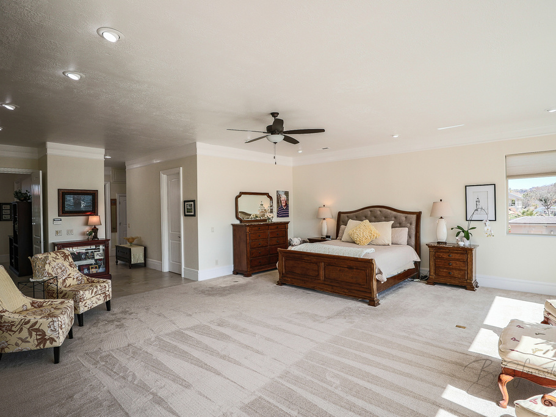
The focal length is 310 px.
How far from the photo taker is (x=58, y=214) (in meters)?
5.73

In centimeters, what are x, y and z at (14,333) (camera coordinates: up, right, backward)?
(-109, -230, -266)

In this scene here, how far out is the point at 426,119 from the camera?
4675mm

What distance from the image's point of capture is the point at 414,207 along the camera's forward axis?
6222mm

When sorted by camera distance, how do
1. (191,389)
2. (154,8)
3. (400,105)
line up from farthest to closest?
(400,105) → (191,389) → (154,8)

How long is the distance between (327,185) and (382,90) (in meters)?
4.05

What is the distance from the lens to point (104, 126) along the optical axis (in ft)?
15.3

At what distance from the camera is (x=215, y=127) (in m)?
4.87

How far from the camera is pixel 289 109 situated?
13.2 feet

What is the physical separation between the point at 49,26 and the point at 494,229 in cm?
642

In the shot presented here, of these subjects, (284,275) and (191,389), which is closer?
(191,389)

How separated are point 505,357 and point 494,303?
265cm

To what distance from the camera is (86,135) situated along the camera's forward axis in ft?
17.1

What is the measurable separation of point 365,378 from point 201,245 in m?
4.28

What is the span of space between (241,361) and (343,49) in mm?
2831

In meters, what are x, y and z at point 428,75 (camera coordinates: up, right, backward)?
(1.30, 1.47, -3.07)

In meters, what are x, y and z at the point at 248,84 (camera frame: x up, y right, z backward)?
(1.27, -0.30, -3.18)

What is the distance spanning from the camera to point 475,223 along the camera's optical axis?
561 cm

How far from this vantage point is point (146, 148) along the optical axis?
6.40 metres

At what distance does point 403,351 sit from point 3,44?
424cm

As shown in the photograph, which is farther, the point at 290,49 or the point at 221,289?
the point at 221,289

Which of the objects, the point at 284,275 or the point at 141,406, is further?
the point at 284,275

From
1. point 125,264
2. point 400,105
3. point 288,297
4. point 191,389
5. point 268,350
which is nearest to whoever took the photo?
point 191,389
